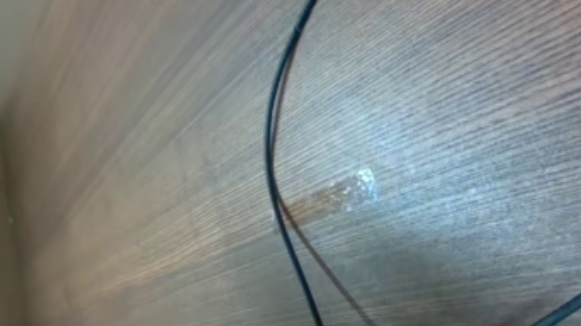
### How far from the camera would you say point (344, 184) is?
approx. 307 millimeters

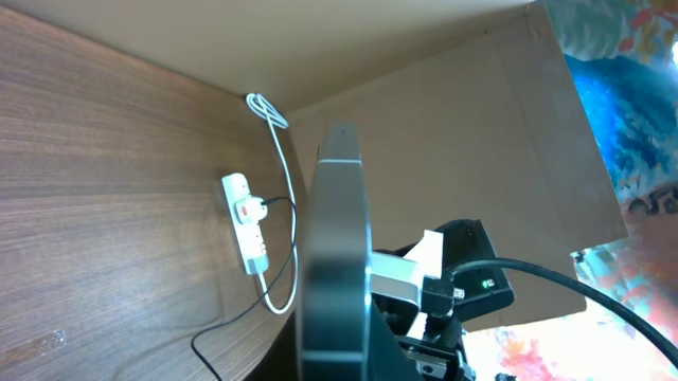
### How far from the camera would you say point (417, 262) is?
approx. 171 millimeters

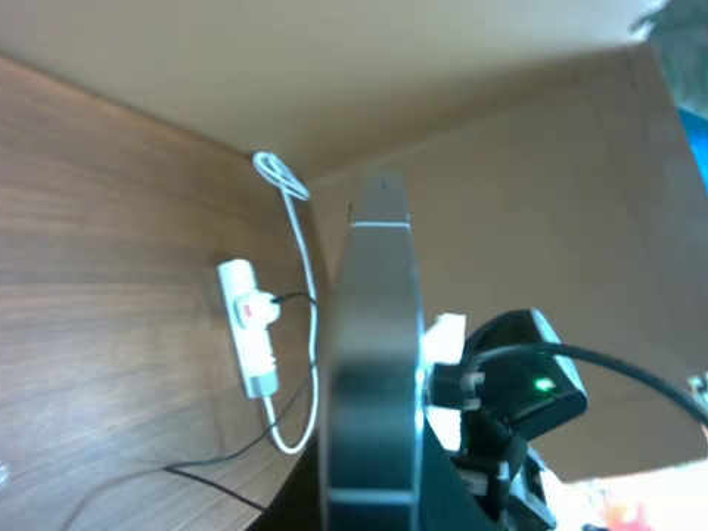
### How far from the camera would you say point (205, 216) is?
approx. 719 millimeters

